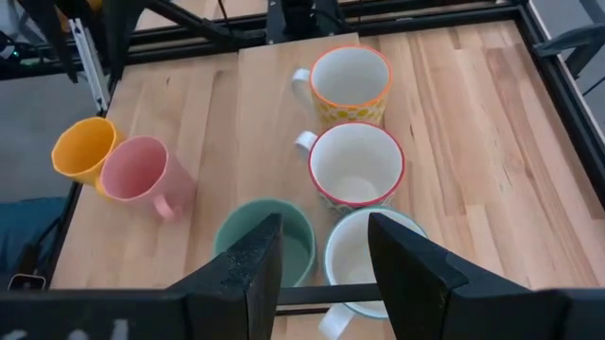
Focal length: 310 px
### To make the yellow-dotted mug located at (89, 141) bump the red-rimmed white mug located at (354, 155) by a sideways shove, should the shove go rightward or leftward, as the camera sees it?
rightward

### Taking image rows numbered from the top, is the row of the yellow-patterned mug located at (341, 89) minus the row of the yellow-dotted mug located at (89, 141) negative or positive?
negative

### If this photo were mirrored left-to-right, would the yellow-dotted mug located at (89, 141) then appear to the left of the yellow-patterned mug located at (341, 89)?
no

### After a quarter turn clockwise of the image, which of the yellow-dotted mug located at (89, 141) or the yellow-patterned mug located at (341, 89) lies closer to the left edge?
the yellow-dotted mug

